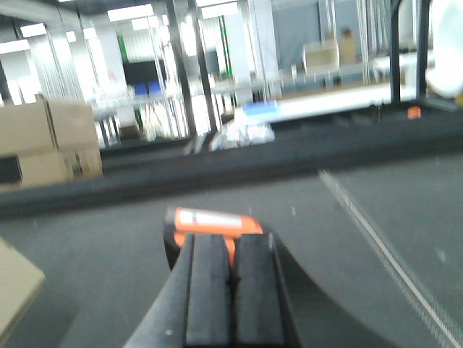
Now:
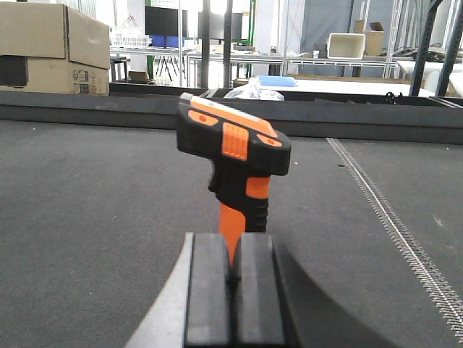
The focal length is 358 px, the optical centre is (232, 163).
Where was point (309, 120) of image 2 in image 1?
[299, 160]
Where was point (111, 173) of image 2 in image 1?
[117, 264]
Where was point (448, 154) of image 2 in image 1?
[439, 169]
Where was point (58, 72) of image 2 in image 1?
[50, 163]
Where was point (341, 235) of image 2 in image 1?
[351, 294]
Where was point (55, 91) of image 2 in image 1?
[50, 181]
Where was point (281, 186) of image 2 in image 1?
[284, 244]
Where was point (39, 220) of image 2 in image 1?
[56, 338]
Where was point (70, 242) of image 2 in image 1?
out of view
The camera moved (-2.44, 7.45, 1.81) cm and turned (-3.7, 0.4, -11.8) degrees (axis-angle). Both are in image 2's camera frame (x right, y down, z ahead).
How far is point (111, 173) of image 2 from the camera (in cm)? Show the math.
Match in image 1: (117, 264)
Lens distortion: small
Without the rotation = (117, 264) rotated by (3.7, -0.4, 11.8) degrees = (100, 214)
Parallax in y = 214 - 173 = 41 px
Pixels from centre = 214 - 163 = 51 px
Depth = (focal length * move down - pixels from centre * move ahead) / parallax = (358 * 7.45 - 51 * 1.81) / 41 = (2667.1 - 92.31) / 41 = 2574.79 / 41 = 62.8 cm
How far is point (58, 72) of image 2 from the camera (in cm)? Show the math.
Match in image 1: (50, 163)
Lens distortion: small
Without the rotation = (50, 163) rotated by (3.7, -0.4, 11.8) degrees = (52, 102)
Parallax in y = 102 - 72 = 30 px
Pixels from centre = 102 - 163 = -61 px
Depth = (focal length * move down - pixels from centre * move ahead) / parallax = (358 * 7.45 - (-61) * 1.81) / 30 = (2667.1 - (-110.41)) / 30 = 2777.51 / 30 = 92.6 cm
